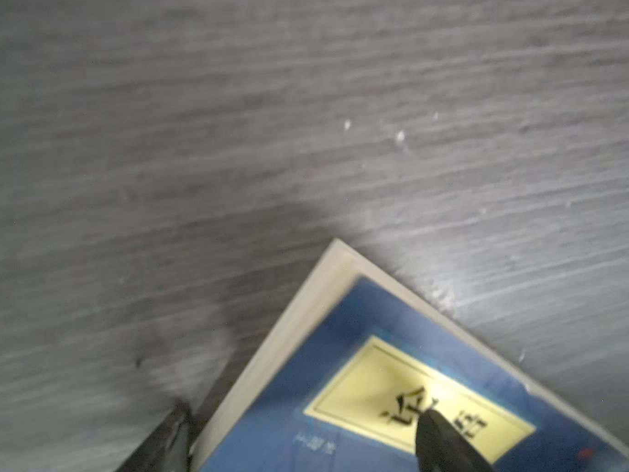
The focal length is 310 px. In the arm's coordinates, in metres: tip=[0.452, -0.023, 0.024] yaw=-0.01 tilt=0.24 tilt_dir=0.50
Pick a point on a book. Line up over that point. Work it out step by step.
Book: at (305, 460)
Where the gripper would land: (300, 432)
Gap right in the image ~ 0.001 m
Gap up in the image ~ -0.011 m
Image right, in the arm's axes = (cos(yaw), sin(yaw)) = (cos(-0.01), sin(-0.01)) = (1.000, -0.010)
Image up, in the arm's axes = (-sin(yaw), cos(yaw)) = (0.010, 1.000)
Move = gap right * image right + gap up * image up = 0.001 * (1.000, -0.010) + (-0.011) * (0.010, 1.000) = (0.001, -0.011) m
New position = tip + move = (0.452, -0.023) + (0.001, -0.011) = (0.453, -0.034) m
Distance to move = sqrt(0.001**2 + (-0.011)**2) = 0.011 m
Lined up before the move (within 0.02 m)? 0.011 < 0.02, so yes
